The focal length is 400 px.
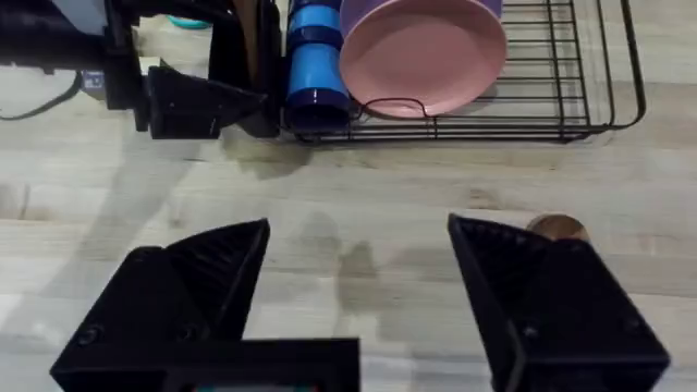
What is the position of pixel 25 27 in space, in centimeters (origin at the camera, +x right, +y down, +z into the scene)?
(-21.7, -10.8, 26.4)

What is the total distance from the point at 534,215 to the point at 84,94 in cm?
61.5

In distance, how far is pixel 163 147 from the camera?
52.4cm

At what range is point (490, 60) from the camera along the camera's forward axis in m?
0.431

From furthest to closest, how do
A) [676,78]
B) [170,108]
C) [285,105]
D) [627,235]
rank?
[676,78]
[627,235]
[285,105]
[170,108]

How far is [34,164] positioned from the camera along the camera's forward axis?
1.718 ft

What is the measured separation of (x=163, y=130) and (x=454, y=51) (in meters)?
0.302

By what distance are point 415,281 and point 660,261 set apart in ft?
0.960

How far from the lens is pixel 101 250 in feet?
1.625

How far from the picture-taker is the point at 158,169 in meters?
0.517

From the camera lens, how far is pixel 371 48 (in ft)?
1.402

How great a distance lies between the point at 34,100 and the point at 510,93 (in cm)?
64.5

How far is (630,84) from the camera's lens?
0.526 meters

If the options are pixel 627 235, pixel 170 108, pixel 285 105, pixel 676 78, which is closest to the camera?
pixel 170 108

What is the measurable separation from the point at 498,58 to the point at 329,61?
0.599ft

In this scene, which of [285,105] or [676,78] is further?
[676,78]

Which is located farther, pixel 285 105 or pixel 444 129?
pixel 444 129

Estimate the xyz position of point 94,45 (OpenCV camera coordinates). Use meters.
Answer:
(-0.185, -0.104, 0.284)

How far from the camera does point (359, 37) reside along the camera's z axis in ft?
1.324

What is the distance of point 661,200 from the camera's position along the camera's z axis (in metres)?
0.490

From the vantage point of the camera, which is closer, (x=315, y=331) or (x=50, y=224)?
(x=315, y=331)

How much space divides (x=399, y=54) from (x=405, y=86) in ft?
0.150

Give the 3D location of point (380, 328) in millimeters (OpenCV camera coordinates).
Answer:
(32, 161, 466)
